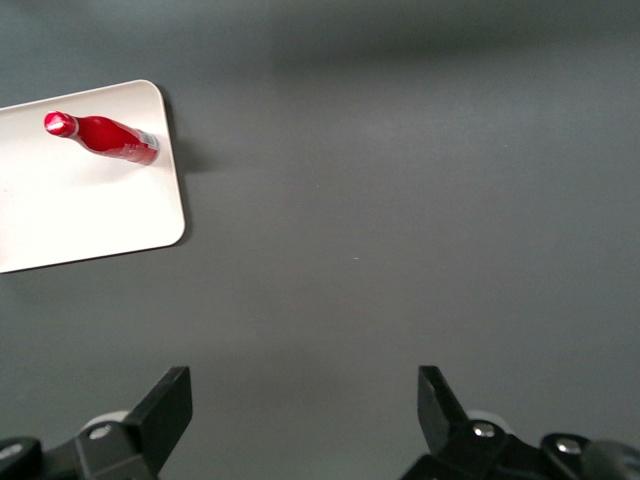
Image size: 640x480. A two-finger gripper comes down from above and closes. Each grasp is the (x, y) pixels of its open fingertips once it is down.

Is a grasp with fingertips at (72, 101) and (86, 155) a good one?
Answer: Yes

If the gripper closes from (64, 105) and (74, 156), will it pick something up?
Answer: Yes

